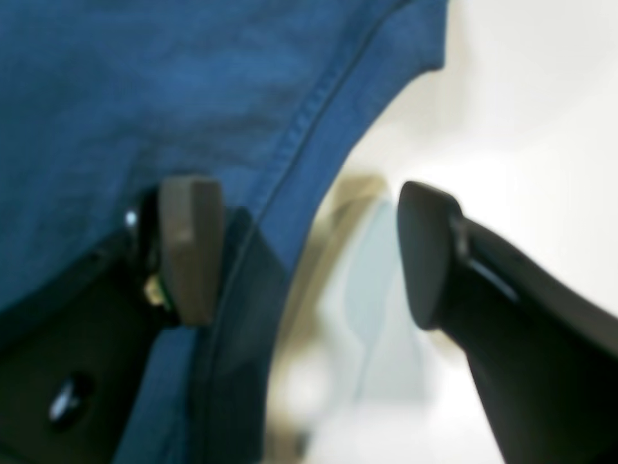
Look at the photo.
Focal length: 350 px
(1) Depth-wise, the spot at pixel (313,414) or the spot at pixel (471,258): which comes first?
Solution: spot at pixel (471,258)
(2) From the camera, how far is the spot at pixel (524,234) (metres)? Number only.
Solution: 0.113
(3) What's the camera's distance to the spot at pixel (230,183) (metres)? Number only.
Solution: 0.107
